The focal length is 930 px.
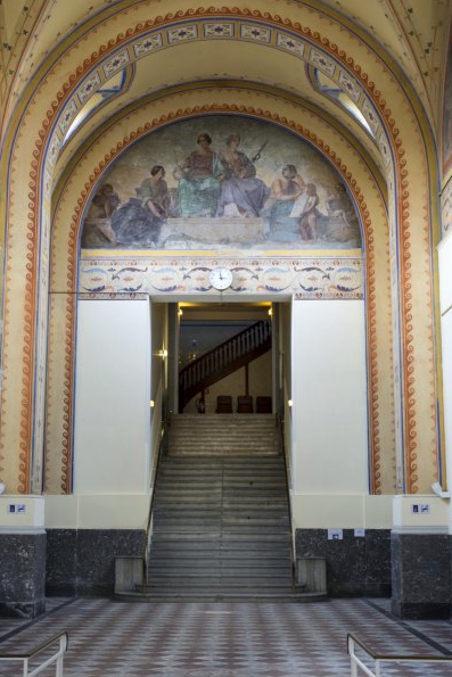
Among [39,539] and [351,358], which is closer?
[39,539]

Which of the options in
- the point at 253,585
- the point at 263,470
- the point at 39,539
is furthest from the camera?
the point at 263,470

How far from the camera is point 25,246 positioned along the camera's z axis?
13.8 metres

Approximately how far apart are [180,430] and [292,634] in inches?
403

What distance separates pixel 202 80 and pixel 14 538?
8.76 m

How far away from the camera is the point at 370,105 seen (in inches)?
564

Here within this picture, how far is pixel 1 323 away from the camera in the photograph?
44.3ft

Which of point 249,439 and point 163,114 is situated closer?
point 163,114

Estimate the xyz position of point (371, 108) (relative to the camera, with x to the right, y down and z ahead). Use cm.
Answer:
(224, -354, 1436)

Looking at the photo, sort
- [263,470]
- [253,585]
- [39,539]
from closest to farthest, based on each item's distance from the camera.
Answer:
[39,539]
[253,585]
[263,470]

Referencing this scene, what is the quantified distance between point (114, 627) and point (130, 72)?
892 cm

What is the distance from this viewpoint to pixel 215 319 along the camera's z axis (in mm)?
28072

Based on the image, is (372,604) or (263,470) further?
(263,470)

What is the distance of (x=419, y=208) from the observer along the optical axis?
13900mm

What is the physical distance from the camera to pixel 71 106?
1453 cm

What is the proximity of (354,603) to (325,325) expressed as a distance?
15.6 ft

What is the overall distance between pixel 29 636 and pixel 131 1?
9.07 meters

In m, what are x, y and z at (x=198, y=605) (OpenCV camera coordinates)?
(-0.43, 4.17, 14.59)

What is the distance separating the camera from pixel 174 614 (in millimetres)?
13470

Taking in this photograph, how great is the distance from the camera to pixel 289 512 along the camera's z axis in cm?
1762

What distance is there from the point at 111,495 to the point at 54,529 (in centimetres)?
111

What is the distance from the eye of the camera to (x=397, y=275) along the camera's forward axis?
13.9 metres

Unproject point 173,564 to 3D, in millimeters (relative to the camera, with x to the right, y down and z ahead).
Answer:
(-927, 4009, 16570)
